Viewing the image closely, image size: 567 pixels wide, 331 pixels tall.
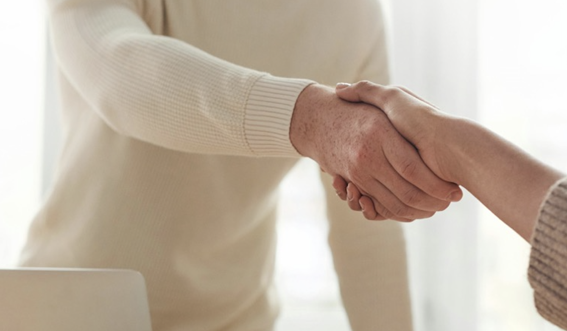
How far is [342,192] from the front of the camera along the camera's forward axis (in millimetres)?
1350

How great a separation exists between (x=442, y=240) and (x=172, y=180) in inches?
43.1

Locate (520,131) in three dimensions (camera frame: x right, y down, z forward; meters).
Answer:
(0.64, -0.09, 2.46)

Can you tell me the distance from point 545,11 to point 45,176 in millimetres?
1459

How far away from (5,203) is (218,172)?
4.28ft

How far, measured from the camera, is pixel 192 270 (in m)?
1.63

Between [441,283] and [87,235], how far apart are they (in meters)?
1.21

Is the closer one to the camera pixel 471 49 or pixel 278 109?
pixel 278 109

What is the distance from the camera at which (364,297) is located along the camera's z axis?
168 centimetres

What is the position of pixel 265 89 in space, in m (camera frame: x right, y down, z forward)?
(-0.02, -0.10, 1.27)

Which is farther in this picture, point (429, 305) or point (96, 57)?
point (429, 305)

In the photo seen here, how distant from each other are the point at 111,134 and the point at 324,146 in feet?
1.60

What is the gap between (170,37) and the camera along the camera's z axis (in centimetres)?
158

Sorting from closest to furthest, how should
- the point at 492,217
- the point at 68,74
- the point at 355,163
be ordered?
the point at 355,163 < the point at 68,74 < the point at 492,217

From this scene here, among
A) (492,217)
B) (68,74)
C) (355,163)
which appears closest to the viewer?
(355,163)

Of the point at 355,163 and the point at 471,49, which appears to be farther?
the point at 471,49

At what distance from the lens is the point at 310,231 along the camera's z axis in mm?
2590

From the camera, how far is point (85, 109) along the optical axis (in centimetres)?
169

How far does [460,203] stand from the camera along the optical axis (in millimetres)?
2465

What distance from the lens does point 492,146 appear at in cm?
103

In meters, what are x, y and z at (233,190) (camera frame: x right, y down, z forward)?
(-0.09, 0.05, 1.65)

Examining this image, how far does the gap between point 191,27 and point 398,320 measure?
639 mm

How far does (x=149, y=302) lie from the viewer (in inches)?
63.0
